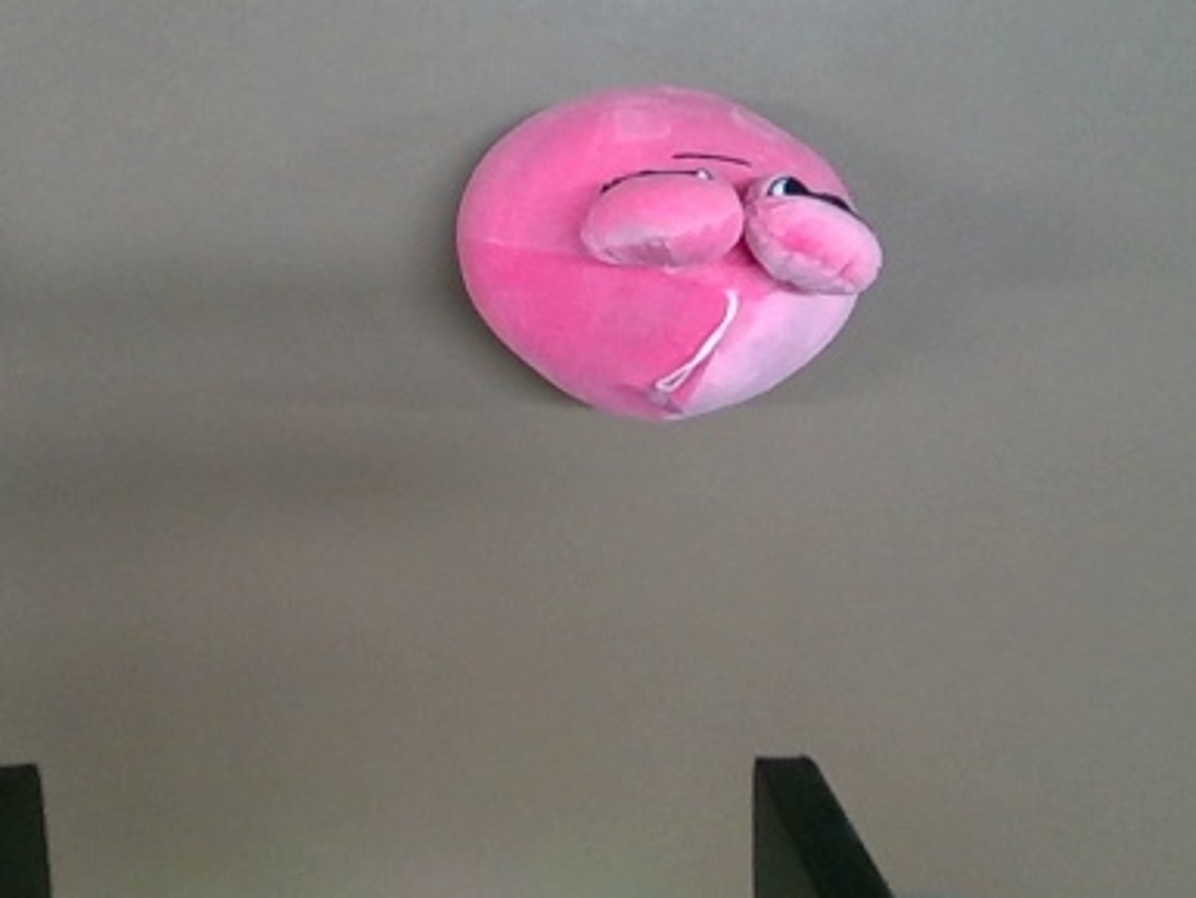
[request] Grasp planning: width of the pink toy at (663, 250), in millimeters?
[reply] 167 mm
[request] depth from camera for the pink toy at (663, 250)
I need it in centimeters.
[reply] 44.4 cm
